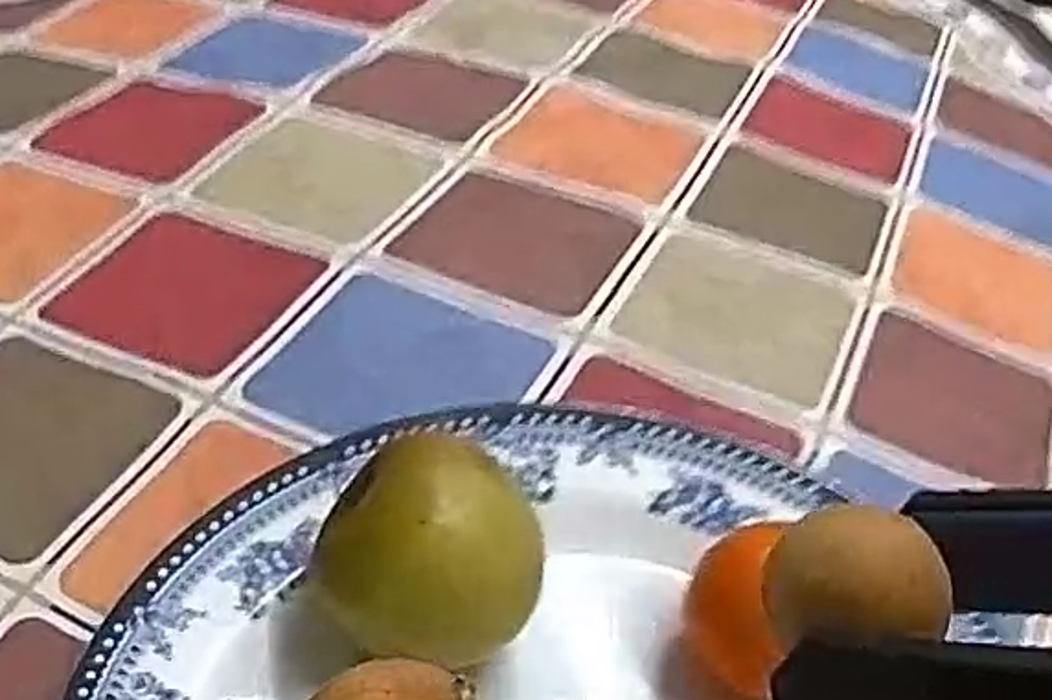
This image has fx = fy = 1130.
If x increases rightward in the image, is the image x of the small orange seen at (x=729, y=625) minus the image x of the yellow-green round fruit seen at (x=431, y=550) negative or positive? Positive
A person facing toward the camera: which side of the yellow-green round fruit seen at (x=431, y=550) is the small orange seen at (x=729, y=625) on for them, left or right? Left
